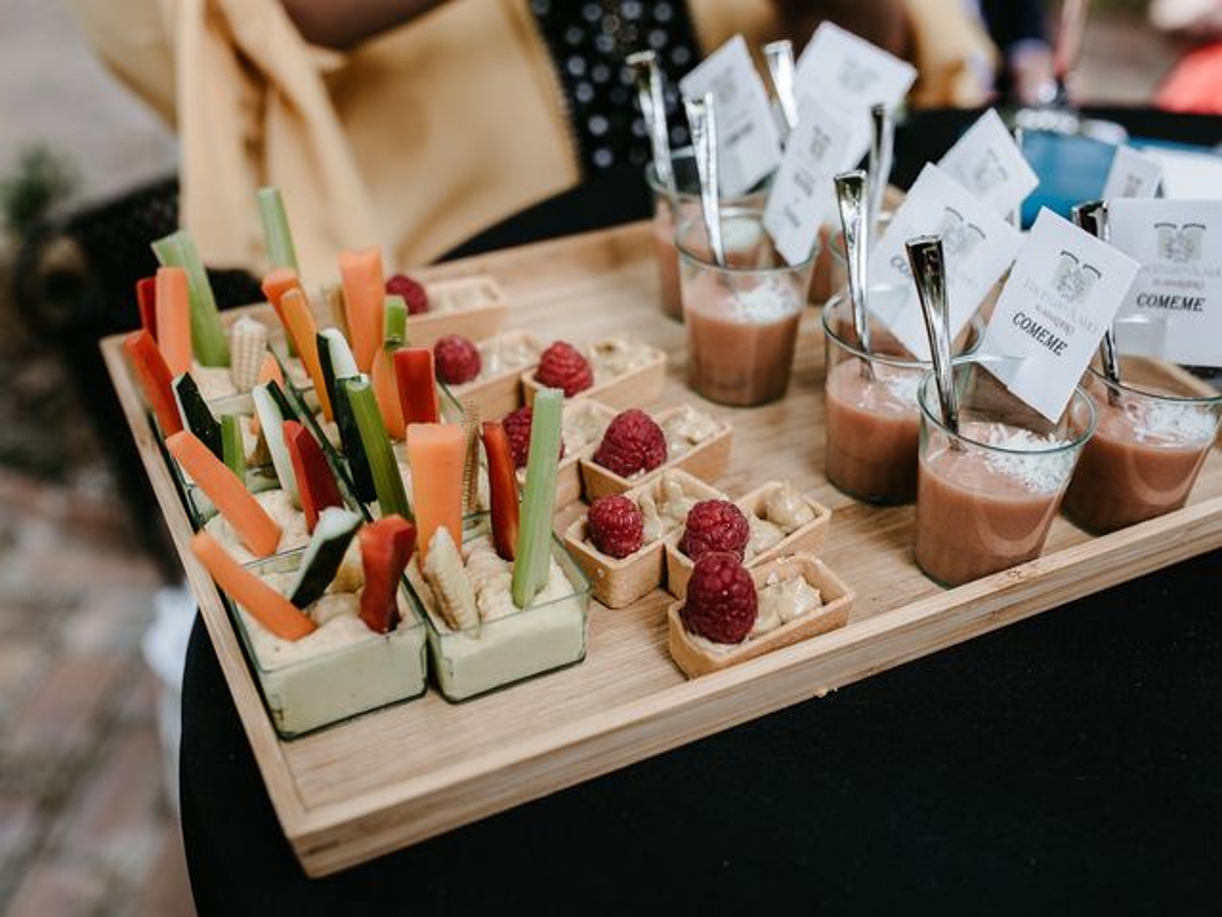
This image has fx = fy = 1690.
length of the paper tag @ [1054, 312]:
6.2cm
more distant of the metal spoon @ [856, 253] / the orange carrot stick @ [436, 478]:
The metal spoon
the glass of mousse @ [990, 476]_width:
5.2cm
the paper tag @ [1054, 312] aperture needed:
3.8cm
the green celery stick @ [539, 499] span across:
1.0cm
